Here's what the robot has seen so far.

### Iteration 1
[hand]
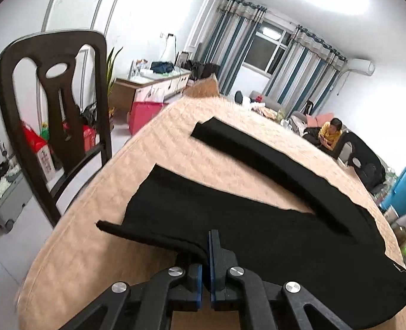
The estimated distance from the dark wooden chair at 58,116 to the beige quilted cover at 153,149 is 348 mm.
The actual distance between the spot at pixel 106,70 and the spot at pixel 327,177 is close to 818 mm.

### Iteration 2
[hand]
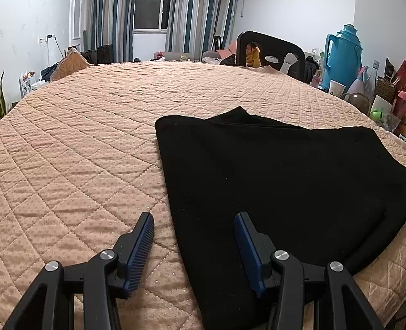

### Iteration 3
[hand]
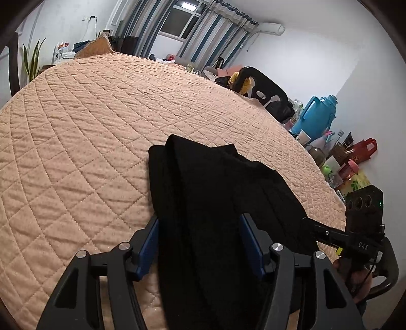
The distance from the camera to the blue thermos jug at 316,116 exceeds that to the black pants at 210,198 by 471 mm.
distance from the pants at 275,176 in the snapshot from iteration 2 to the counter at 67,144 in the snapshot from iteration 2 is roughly 212 mm

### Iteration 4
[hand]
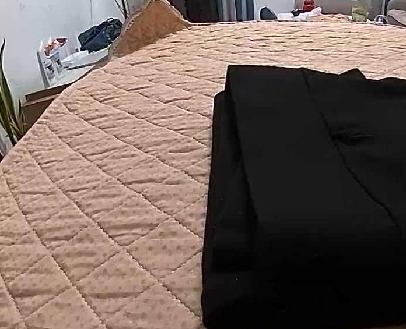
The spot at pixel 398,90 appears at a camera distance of 229 mm.
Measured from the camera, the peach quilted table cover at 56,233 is 188 mm away.
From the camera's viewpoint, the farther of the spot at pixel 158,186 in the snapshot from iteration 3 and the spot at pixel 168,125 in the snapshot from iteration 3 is the spot at pixel 168,125 in the snapshot from iteration 3.
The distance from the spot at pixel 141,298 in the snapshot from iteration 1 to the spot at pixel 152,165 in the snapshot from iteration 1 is 206 mm.
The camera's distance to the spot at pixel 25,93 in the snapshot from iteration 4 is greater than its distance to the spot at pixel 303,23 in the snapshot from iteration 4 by 1181 mm.
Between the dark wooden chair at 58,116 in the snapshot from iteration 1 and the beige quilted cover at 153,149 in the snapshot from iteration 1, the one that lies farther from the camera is the dark wooden chair.
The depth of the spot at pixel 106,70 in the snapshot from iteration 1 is 504 mm.
